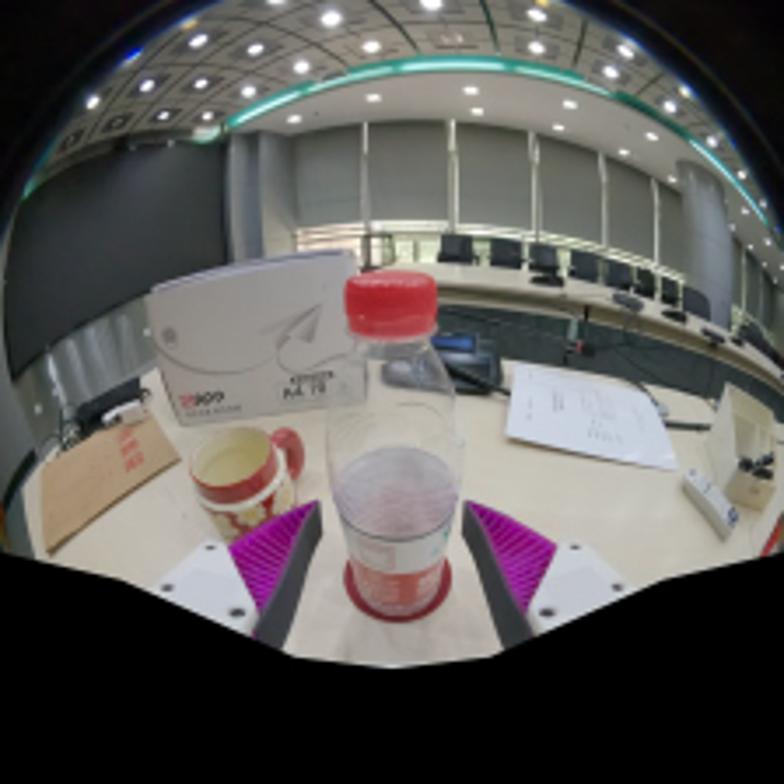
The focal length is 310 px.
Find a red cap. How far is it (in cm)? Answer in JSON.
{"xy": [386, 302], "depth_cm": 9.2}
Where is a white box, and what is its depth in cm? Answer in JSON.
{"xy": [267, 337], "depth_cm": 37.5}
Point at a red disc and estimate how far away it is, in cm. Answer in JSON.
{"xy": [348, 582], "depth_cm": 21.6}
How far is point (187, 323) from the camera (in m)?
0.333
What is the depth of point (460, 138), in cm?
349.8
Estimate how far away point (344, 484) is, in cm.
11.8
